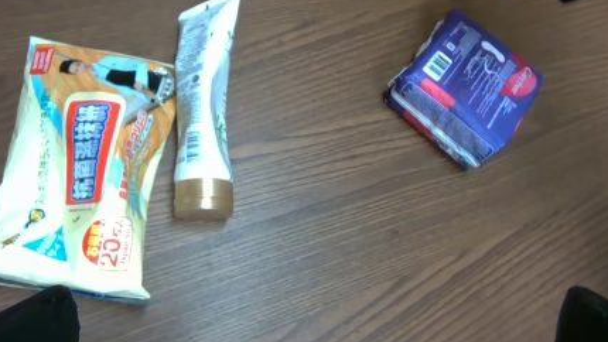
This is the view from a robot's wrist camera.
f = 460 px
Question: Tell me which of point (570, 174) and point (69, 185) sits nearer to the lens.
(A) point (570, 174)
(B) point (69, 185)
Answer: (B)

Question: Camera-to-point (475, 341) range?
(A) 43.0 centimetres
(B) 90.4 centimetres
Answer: (A)

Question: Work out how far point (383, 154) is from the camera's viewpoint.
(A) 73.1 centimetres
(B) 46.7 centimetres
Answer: (B)

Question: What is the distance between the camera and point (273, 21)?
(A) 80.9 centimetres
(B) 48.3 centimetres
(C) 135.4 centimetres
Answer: (B)

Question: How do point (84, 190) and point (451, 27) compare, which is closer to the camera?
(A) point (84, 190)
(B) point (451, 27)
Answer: (A)

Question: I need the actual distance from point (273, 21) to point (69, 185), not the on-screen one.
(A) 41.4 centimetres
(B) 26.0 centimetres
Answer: (B)

